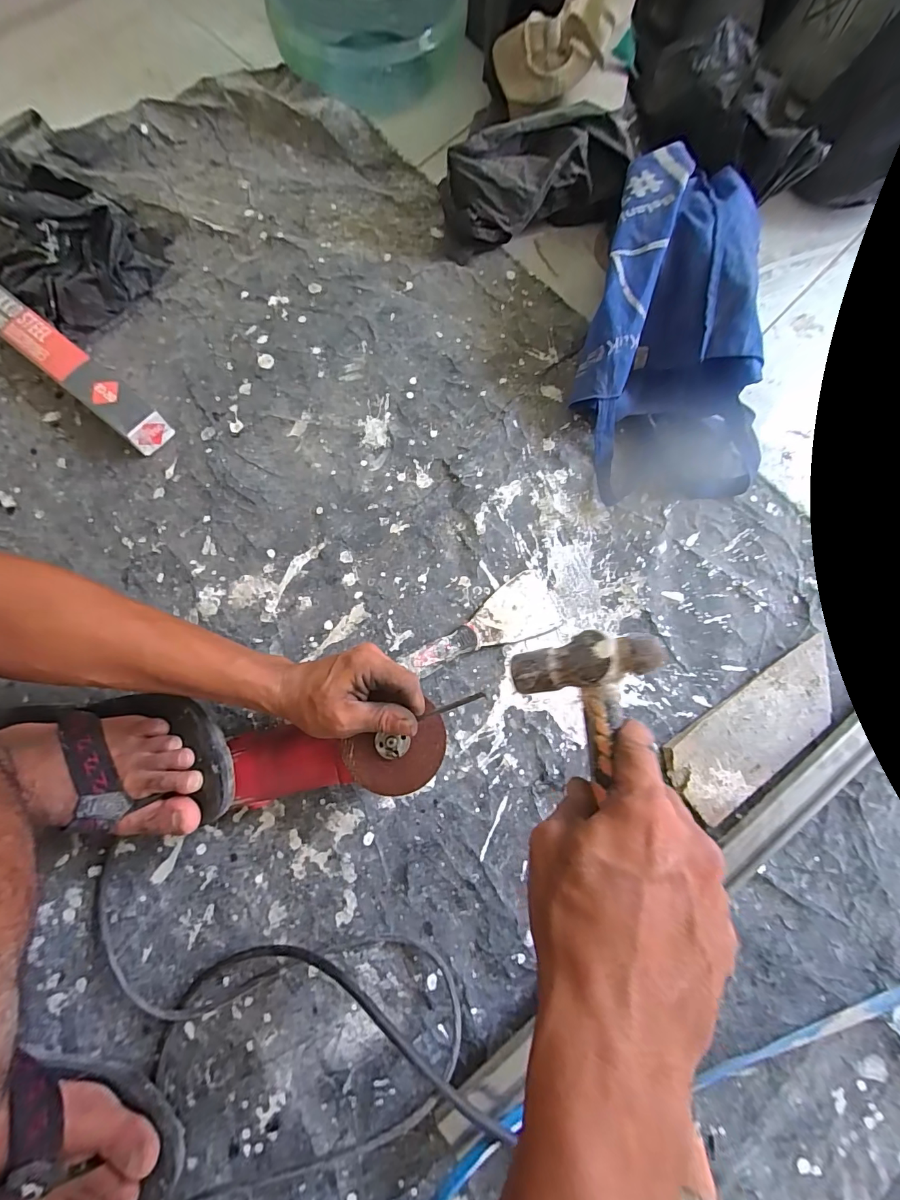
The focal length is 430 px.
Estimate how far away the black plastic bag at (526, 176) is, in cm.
52.8
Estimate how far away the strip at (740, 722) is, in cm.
44.3
